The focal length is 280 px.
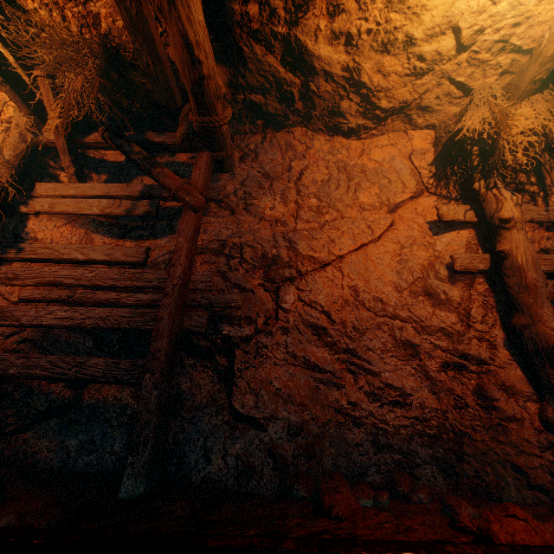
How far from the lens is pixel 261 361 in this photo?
308 cm

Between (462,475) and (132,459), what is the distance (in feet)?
9.68

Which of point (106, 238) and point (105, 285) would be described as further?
point (106, 238)

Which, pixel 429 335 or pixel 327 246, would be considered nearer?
pixel 429 335

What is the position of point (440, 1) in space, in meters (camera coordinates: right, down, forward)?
(1.68, -2.85, 2.86)

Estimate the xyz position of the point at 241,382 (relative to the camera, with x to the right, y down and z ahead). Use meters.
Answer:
(-0.38, 1.13, 2.96)

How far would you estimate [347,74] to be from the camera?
346 cm

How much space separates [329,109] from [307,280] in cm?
250

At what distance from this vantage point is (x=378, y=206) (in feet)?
13.1

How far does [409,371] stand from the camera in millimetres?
3121

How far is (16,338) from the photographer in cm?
312

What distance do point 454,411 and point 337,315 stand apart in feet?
4.93

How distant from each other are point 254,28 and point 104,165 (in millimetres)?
3054

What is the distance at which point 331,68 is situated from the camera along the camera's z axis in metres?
3.41

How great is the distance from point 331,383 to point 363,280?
1.27 metres

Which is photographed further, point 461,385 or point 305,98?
point 305,98

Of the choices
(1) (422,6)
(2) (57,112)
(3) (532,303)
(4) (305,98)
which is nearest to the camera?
(3) (532,303)

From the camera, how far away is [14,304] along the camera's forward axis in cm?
320

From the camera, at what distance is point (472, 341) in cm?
298

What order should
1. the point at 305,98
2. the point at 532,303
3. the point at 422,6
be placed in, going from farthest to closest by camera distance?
the point at 305,98 → the point at 422,6 → the point at 532,303

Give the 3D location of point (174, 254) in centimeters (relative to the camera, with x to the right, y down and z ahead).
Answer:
(-112, -25, 303)

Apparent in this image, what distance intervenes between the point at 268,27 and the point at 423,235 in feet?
9.97

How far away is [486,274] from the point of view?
3.22 m
